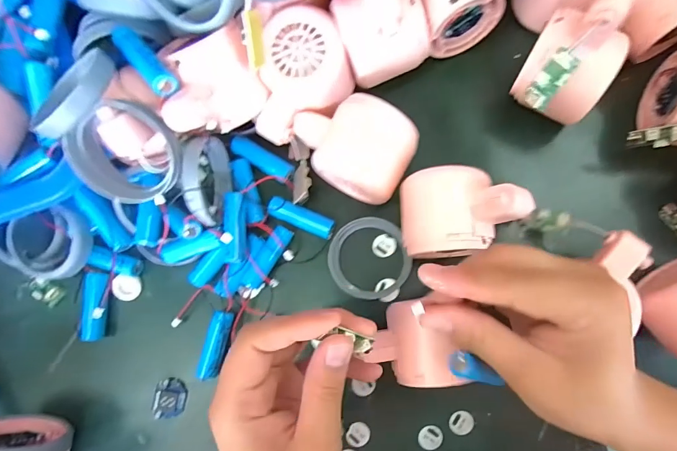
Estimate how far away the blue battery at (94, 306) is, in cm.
27.4
